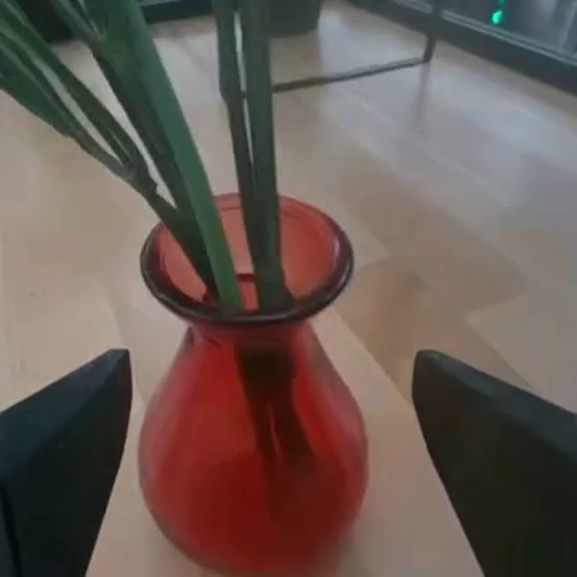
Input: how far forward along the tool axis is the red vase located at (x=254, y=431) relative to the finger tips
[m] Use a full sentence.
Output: In the pointing direction, the distance still to close between the jaws and the red vase located at (x=254, y=431) is 0.009 metres.
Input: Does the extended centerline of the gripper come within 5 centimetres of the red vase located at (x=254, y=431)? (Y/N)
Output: Y
